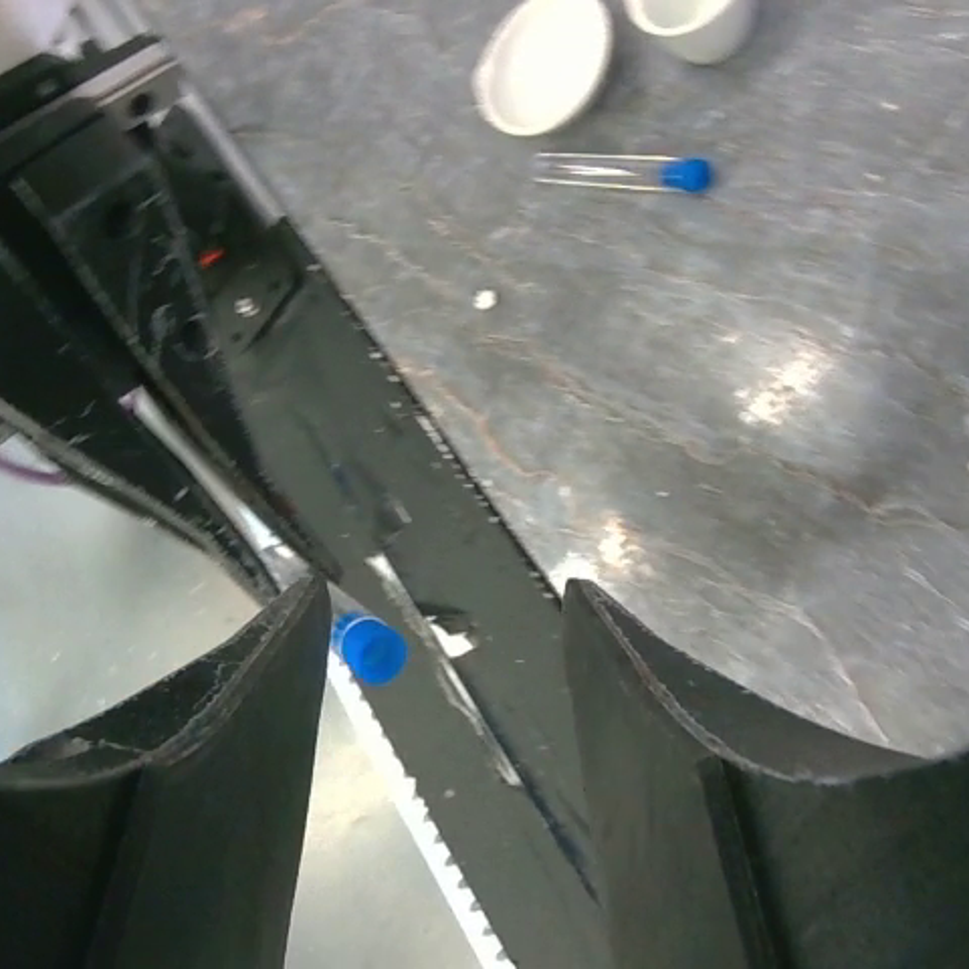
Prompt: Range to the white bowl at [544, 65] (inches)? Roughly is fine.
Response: 14 inches from the camera.

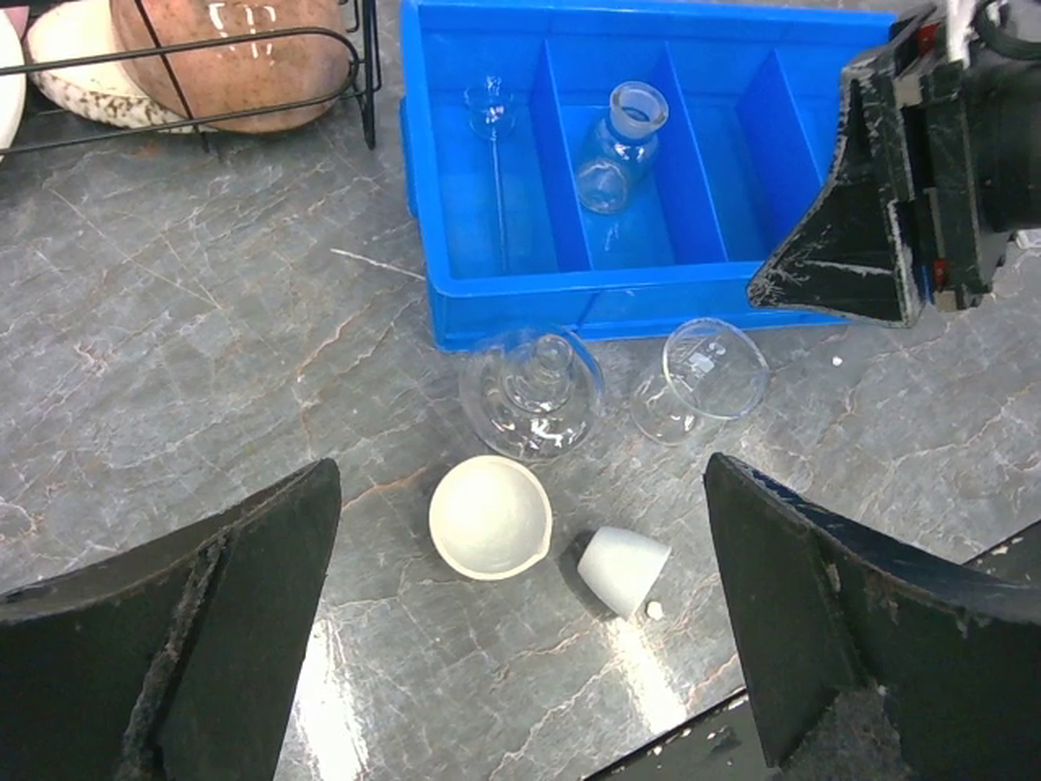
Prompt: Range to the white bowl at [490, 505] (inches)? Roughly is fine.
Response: 14 inches from the camera.

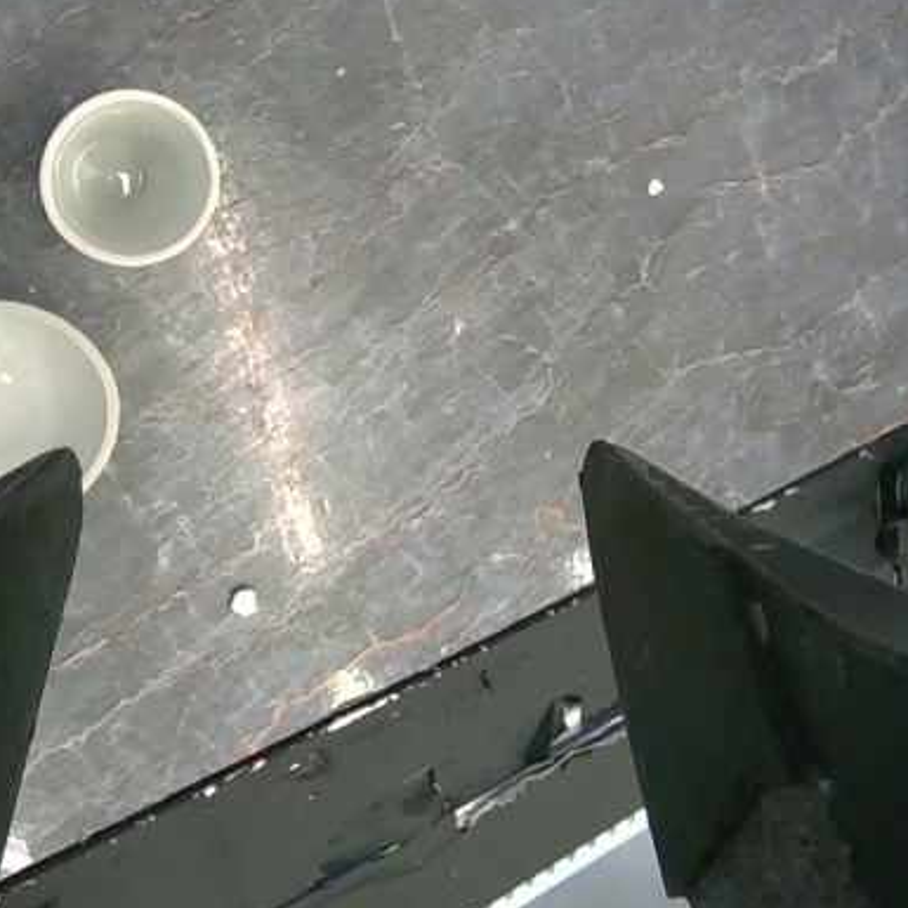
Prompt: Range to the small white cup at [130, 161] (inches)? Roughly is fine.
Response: 11 inches from the camera.

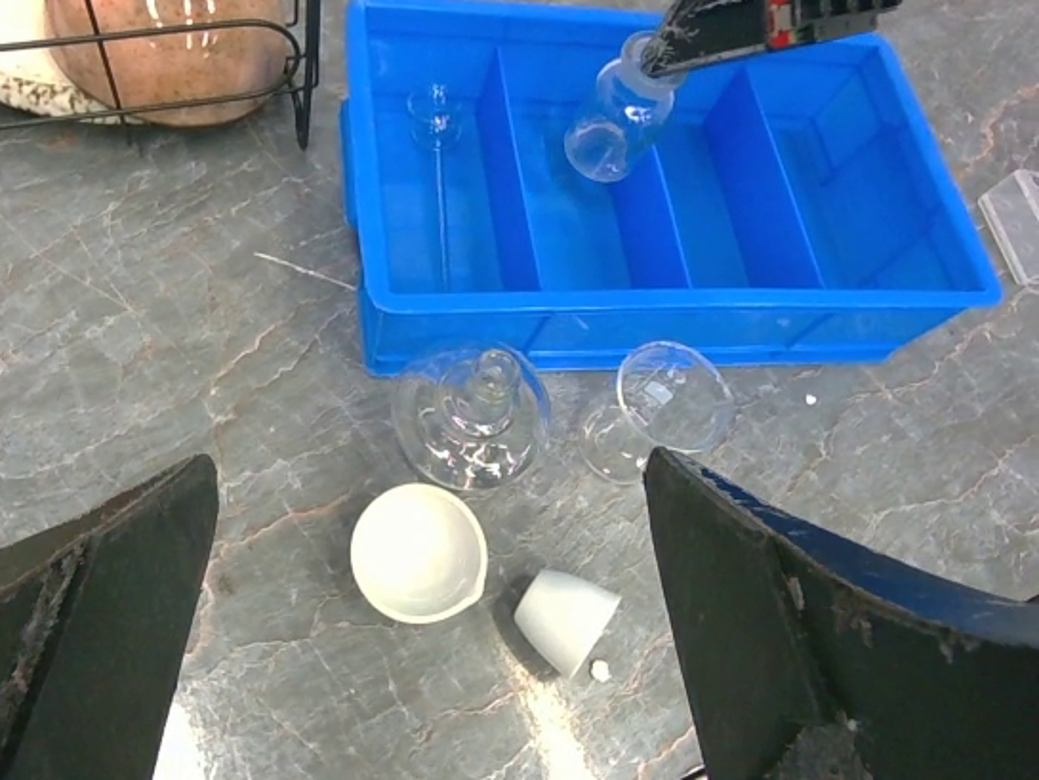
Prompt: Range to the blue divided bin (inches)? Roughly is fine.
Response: 17 inches from the camera.

